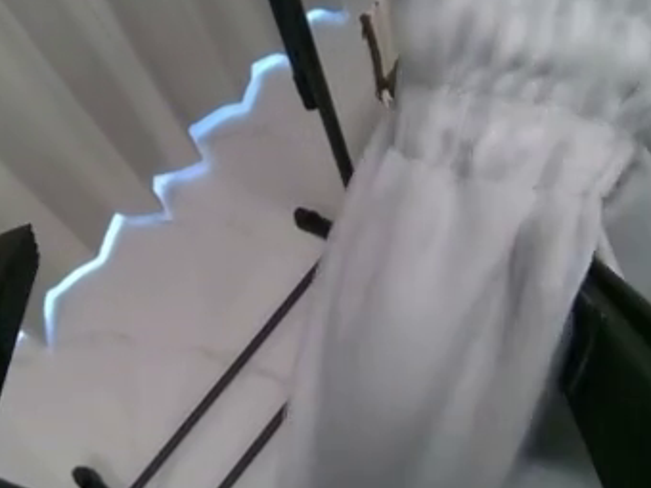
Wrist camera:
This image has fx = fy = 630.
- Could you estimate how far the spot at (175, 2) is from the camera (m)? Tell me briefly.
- Close to 1.4 meters.
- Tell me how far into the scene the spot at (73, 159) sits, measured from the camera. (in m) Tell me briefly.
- Close to 1.3 meters.
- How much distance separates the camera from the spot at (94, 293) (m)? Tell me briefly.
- Looks like 1.4 meters.
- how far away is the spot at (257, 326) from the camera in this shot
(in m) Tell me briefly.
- Roughly 1.3 meters from the viewpoint.
